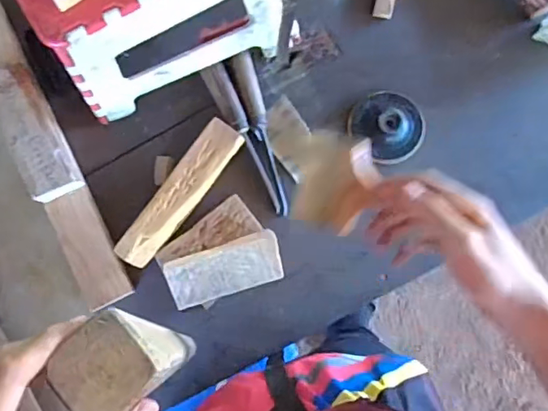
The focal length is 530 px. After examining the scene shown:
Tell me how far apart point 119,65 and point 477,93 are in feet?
1.516

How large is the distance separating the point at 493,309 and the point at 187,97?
443 mm

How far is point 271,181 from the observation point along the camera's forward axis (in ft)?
2.237

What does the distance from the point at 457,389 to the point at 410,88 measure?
93.3cm

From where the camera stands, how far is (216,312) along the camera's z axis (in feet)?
2.155

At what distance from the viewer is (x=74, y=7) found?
19.33 inches

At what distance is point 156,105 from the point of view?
0.691 m

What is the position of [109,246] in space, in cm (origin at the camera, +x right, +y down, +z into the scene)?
(-21.4, 5.1, 64.9)

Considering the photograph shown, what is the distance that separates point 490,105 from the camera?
2.397ft

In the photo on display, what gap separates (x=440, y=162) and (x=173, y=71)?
1.186ft

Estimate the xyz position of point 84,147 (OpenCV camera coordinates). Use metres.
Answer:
(-0.272, -0.083, 0.708)

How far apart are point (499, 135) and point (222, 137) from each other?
35.8cm

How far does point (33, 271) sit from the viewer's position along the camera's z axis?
57.91 inches

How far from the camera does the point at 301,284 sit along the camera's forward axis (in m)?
0.657

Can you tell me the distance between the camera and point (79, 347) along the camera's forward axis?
0.256 meters

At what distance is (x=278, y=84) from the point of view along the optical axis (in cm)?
70.5

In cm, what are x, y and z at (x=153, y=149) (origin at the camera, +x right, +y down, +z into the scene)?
(-16.8, -7.7, 69.3)

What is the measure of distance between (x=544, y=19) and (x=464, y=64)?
3.94 inches
